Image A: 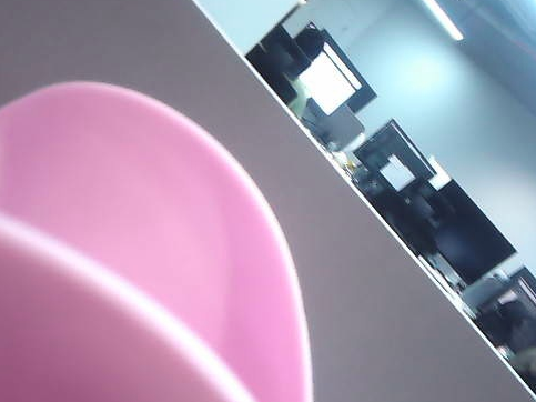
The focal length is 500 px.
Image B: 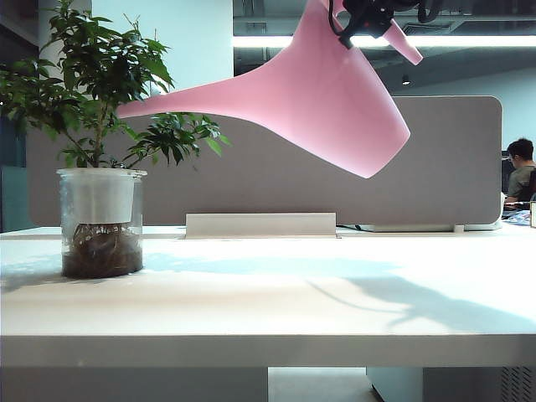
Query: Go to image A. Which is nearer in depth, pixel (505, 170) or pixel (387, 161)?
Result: Pixel (387, 161)
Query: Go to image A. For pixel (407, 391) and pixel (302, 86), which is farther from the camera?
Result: Pixel (302, 86)
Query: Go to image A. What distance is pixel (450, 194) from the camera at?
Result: 11.1 ft
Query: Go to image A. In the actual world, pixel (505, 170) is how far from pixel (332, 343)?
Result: 14.5 ft
